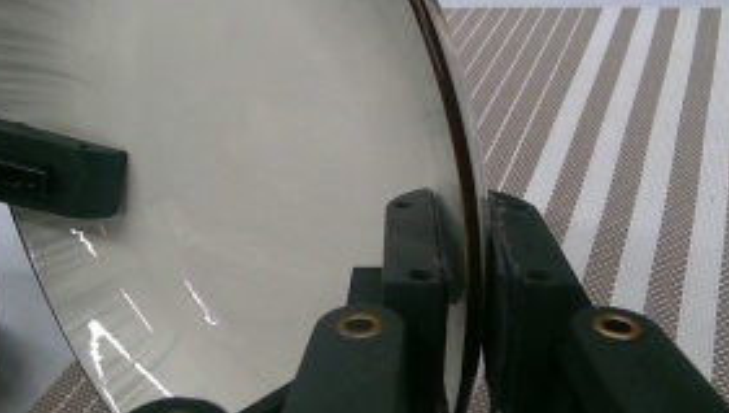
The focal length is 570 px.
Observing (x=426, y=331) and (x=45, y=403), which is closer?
(x=426, y=331)

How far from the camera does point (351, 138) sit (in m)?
0.127

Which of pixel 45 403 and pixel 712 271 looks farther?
pixel 45 403

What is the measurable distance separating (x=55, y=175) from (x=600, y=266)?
183 millimetres

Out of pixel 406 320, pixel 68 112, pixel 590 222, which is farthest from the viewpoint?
pixel 590 222

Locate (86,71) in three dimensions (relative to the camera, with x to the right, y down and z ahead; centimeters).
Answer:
(-8.5, -4.1, 18.2)

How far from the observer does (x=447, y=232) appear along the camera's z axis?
97 mm

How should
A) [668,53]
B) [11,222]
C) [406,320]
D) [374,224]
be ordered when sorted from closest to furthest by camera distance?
[406,320] → [374,224] → [668,53] → [11,222]

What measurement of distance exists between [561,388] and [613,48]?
0.291 m

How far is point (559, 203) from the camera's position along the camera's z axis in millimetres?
231

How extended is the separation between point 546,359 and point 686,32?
0.305 metres

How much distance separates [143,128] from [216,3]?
0.179ft

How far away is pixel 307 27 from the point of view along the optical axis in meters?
0.125

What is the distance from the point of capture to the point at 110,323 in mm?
192

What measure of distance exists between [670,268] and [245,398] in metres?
0.152

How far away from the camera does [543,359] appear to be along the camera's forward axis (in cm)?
7.4

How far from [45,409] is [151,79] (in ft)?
0.450

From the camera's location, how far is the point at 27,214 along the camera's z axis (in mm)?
193

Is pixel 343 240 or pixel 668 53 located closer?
pixel 343 240

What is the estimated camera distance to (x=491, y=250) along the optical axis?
0.087 metres

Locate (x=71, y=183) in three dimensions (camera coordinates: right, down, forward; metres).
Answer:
(-0.086, -0.007, 0.173)

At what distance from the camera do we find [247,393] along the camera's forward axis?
17.0 centimetres

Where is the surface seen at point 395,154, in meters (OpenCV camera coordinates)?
(0.007, -0.011, 0.117)
